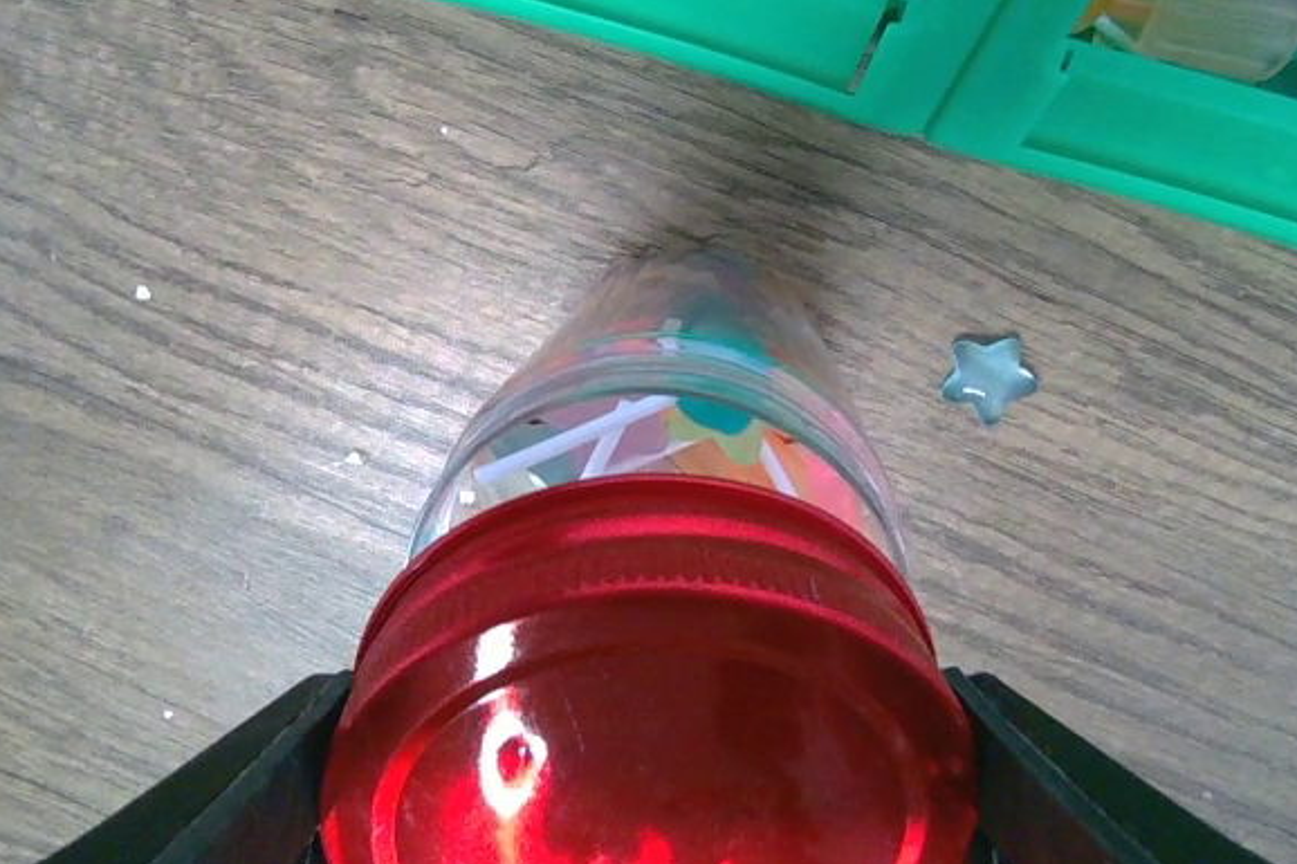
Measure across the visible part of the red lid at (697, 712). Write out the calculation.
Real span ≈ 5.5 cm
Endpoints: (346, 712), (961, 712)
Span in pixels = 961 - 346 = 615 px
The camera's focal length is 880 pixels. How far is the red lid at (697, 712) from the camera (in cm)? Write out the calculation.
Distance = focal length × real span / span in pixels = 880 × 5.5 / 615 = 7.9 cm
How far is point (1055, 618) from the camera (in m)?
0.23
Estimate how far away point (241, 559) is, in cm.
24.6
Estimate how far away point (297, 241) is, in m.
0.22
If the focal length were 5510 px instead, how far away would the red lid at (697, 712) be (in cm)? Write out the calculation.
Distance = focal length × real span / span in pixels = 5510 × 5.5 / 615 = 49.3 cm
